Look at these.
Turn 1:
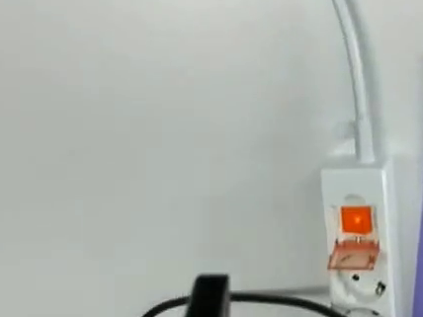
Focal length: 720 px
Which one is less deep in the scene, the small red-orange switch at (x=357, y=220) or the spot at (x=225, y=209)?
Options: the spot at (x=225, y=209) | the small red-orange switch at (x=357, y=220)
the small red-orange switch at (x=357, y=220)
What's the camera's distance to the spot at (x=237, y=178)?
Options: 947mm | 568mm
568mm
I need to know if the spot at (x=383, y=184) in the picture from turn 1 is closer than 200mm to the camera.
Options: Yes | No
No
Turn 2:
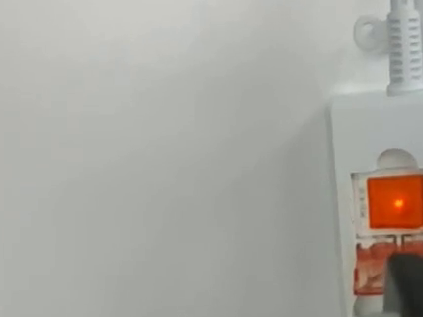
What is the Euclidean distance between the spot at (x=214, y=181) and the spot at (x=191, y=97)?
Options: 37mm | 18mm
37mm
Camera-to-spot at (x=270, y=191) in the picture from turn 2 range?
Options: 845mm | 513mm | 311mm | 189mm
311mm
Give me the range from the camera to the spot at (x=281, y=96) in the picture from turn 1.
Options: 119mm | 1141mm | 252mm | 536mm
536mm
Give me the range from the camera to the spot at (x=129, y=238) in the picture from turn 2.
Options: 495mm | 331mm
331mm
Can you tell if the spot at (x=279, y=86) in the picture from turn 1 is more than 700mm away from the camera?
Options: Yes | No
No
